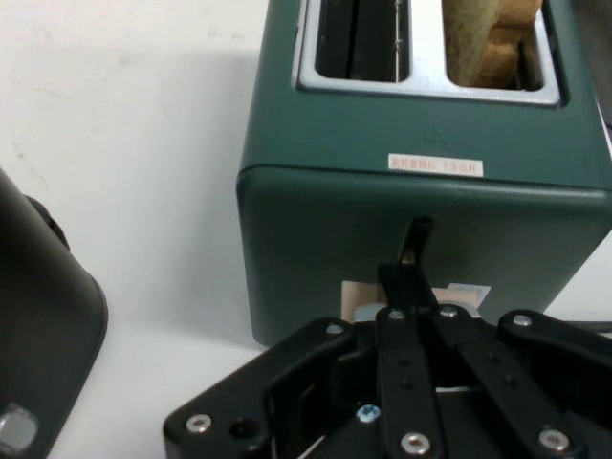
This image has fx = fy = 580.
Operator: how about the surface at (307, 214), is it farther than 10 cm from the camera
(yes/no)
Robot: Yes
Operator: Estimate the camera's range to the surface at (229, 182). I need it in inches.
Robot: About 15.0 in
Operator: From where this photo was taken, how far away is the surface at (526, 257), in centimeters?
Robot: About 20.7 cm
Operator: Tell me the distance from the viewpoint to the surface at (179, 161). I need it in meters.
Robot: About 0.391 m
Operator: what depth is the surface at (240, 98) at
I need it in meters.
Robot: About 0.425 m
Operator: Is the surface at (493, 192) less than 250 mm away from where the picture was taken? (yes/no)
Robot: Yes
